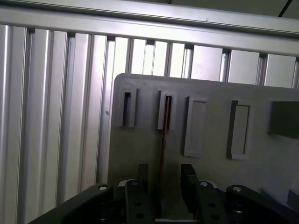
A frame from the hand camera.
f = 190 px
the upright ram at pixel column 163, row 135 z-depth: 0.181 m.
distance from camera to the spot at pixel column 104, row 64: 0.186 m.
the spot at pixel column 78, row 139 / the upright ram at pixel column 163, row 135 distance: 0.088 m.
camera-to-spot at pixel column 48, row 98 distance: 0.187 m.
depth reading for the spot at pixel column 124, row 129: 0.183 m.
